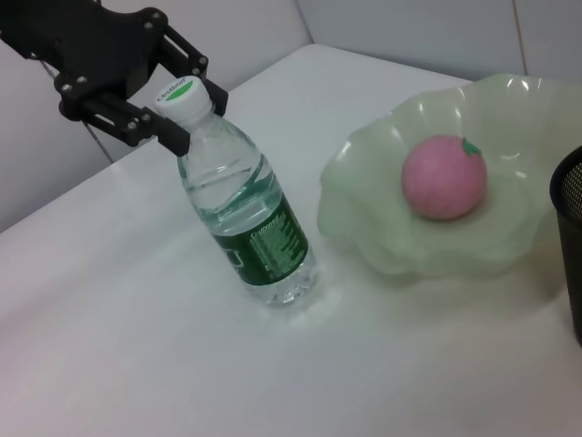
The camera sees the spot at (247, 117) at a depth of 74.8 cm.
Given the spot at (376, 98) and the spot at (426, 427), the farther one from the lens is the spot at (376, 98).
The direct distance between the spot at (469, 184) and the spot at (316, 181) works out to 18.6 cm.
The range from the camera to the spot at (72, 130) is 79.4 cm.
